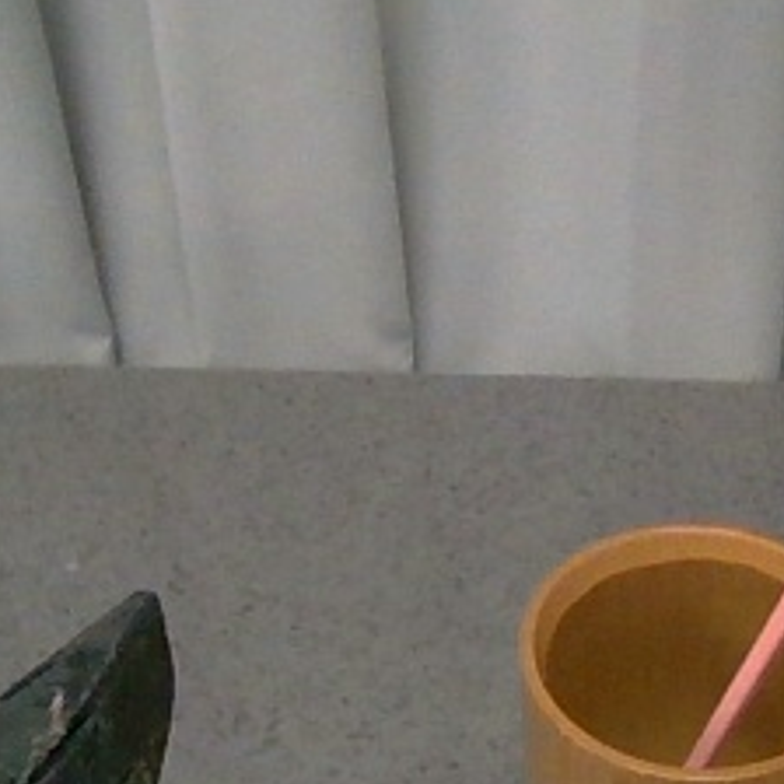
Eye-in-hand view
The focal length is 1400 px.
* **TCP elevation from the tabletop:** 284 mm
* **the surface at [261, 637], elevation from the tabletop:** 0 mm
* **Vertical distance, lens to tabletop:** 355 mm
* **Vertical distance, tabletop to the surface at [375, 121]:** 123 mm
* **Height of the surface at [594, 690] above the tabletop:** 95 mm
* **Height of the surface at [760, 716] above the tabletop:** 89 mm
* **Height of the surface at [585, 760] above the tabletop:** 123 mm
